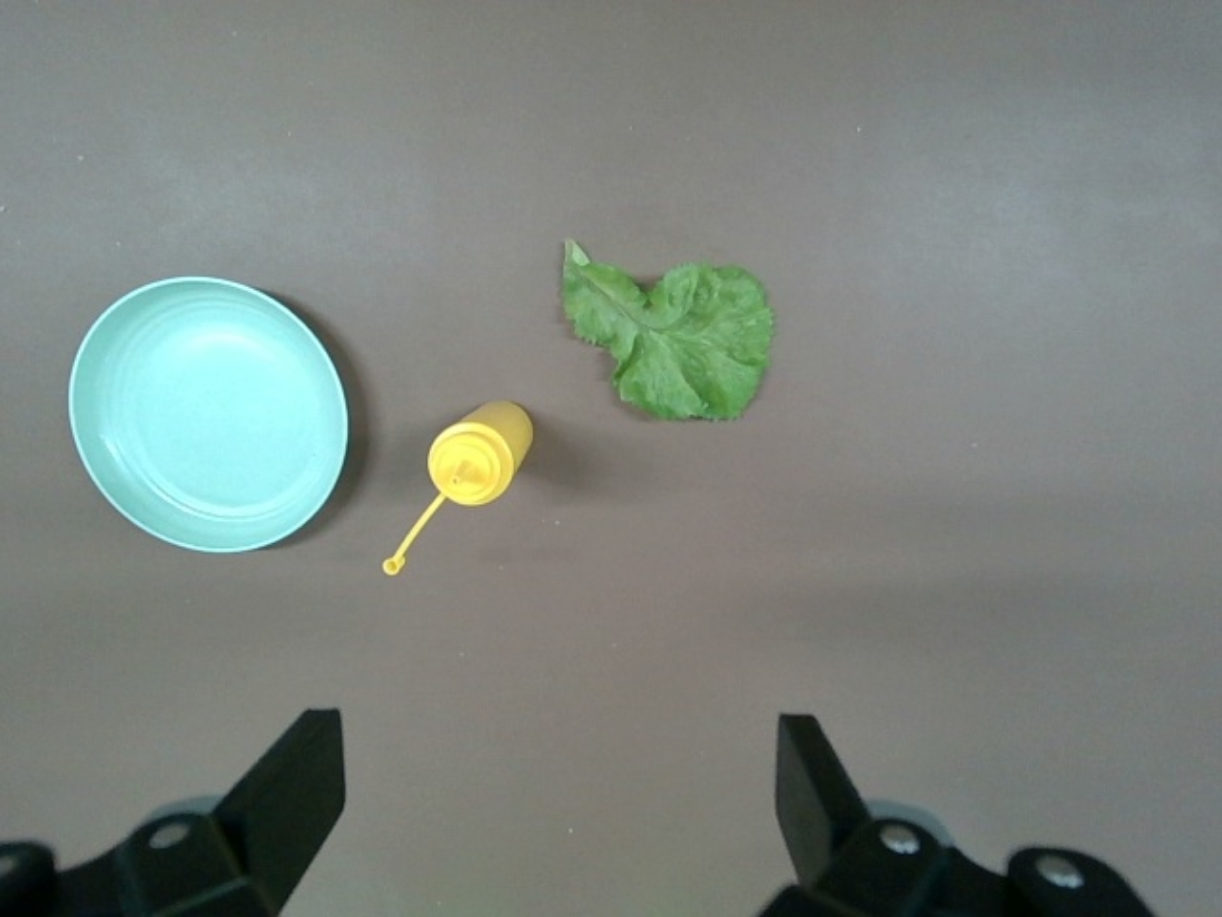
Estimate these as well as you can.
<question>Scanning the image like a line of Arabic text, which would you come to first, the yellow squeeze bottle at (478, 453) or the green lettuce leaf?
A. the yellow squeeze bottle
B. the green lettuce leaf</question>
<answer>B. the green lettuce leaf</answer>
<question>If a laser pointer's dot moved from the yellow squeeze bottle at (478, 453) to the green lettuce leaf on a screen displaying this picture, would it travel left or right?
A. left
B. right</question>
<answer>B. right</answer>
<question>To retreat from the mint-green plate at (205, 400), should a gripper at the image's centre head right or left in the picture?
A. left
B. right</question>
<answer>B. right</answer>
